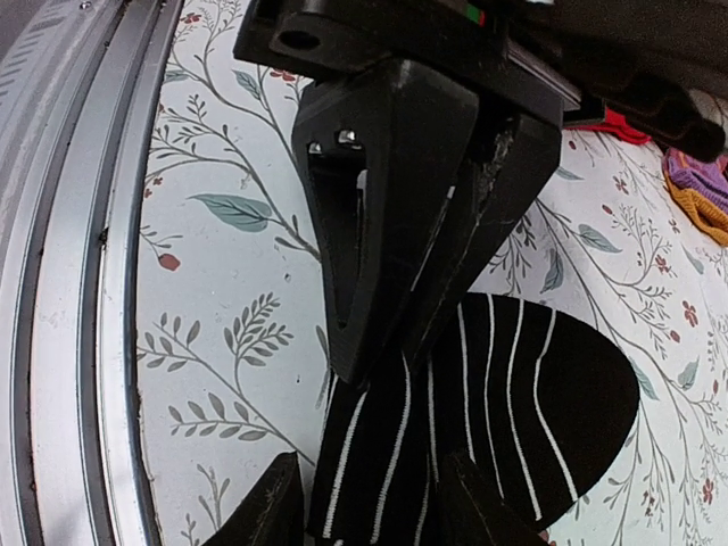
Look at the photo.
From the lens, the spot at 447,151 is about 7cm away.
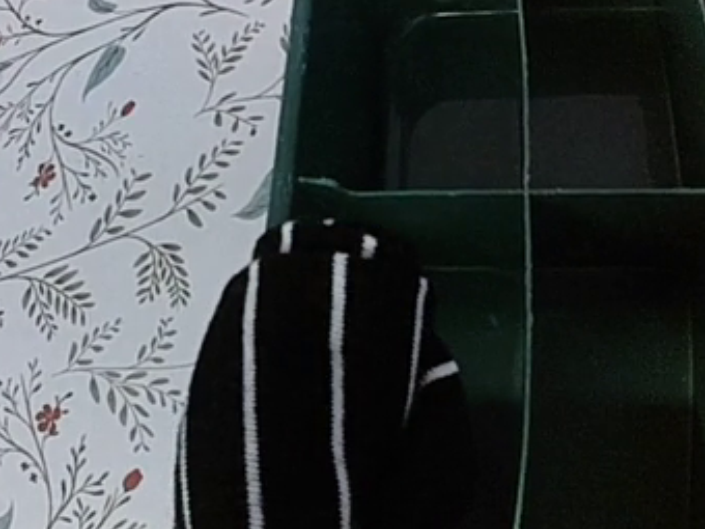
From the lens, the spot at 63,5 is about 34cm away.
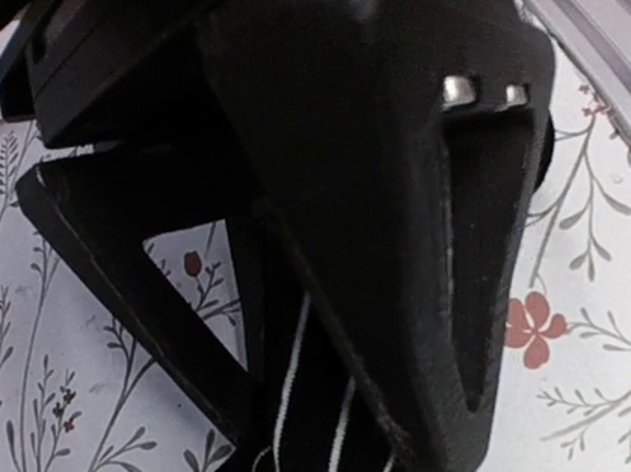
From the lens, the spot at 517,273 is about 13cm away.
